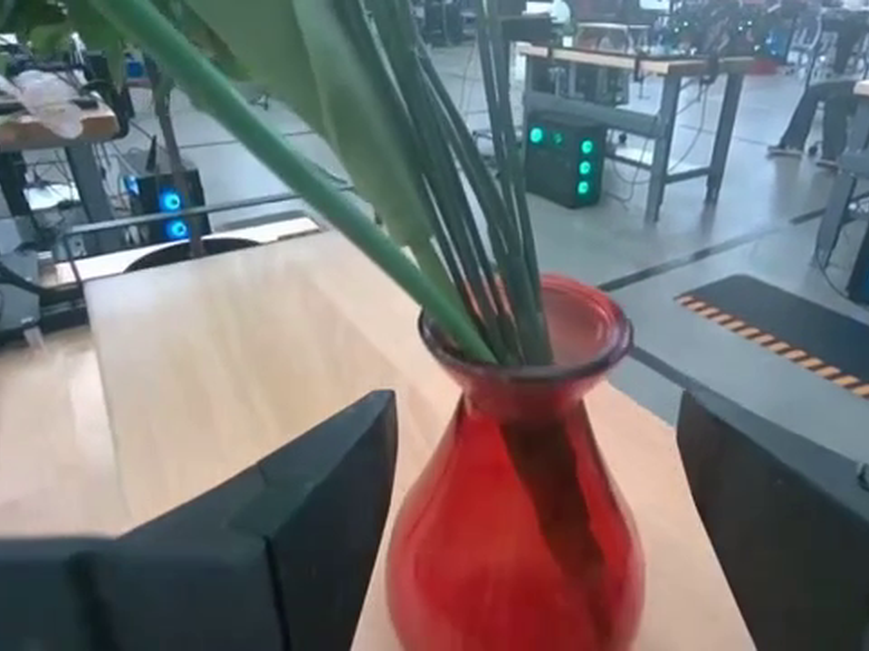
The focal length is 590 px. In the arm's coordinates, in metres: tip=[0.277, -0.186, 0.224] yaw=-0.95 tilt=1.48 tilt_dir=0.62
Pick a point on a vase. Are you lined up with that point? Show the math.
Vase: pixel (515, 550)
Spot straight below the gripper: (546, 422)
Offset right in the image ≈ -0.005 m
Offset up in the image ≈ -0.006 m
Image right, in the arm's axes = (cos(yaw), sin(yaw)) = (cos(-0.95), sin(-0.95)) = (0.582, -0.813)
Image up, in the arm's axes = (-sin(yaw), cos(yaw)) = (0.813, 0.582)
Move = offset right × image right + offset up × image up = -0.005 × (0.582, -0.813) + (-0.006) × (0.813, 0.582) = (-0.008, 0.001) m
Goal = tip + move = (0.277, -0.186) + (-0.008, 0.001) = (0.269, -0.185) m
Length of the move = √((-0.008)² + 0.001²) = 0.008 m
Lined up (within 0.02 m)? 0.008 < 0.02, so yes
